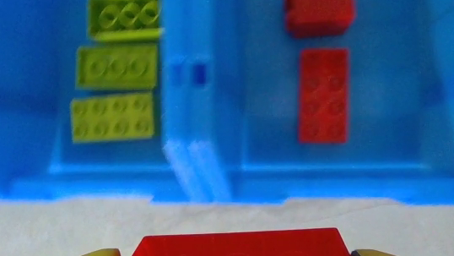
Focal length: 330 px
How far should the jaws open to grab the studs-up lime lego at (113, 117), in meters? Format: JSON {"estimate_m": 0.033}
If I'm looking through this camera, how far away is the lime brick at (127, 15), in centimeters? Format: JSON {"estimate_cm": 24.2}
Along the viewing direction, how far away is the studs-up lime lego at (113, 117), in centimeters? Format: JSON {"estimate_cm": 24.3}
